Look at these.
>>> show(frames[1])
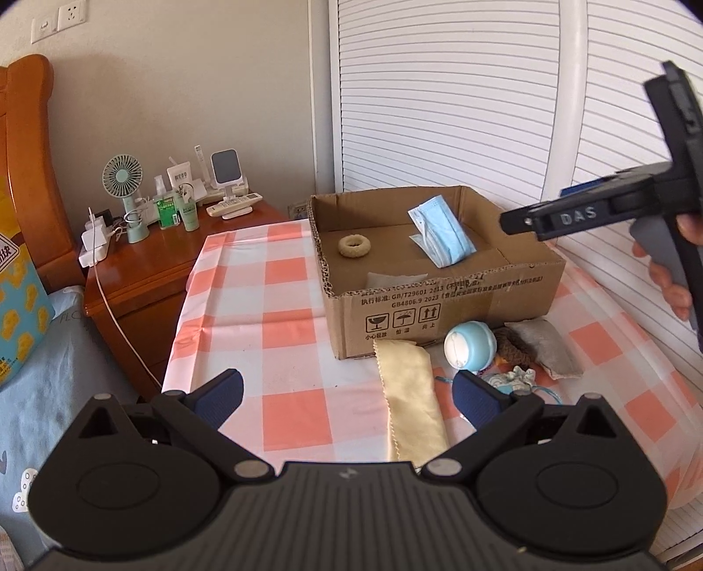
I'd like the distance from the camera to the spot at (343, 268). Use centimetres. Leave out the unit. 40.0
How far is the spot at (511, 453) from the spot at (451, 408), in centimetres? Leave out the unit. 21.4
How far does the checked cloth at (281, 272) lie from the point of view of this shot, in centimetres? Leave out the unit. 42.7
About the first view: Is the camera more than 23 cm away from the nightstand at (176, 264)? Yes.
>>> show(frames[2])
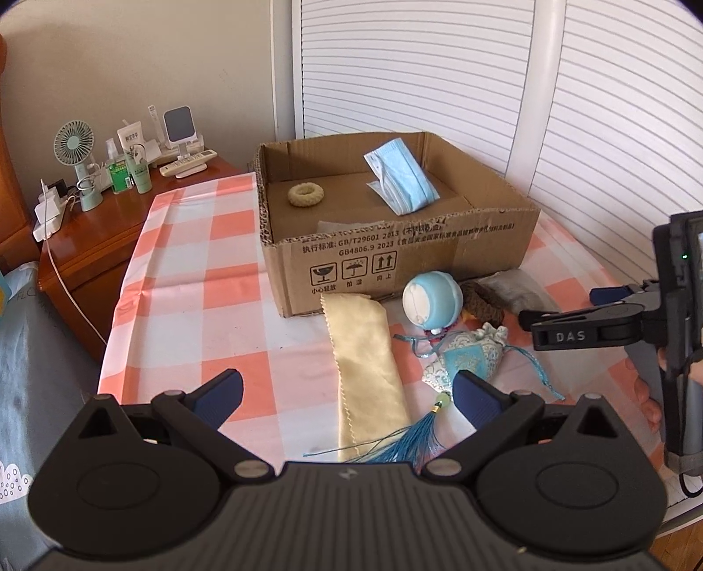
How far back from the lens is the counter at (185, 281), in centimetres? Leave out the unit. 30.1
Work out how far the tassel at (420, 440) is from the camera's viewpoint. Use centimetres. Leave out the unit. 19.2
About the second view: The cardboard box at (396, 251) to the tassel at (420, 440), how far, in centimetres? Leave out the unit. 14.0
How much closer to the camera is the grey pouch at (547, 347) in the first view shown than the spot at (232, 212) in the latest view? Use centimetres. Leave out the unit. 12.1
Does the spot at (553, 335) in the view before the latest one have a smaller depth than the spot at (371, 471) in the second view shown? No.
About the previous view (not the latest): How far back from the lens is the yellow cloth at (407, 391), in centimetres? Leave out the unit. 26.4
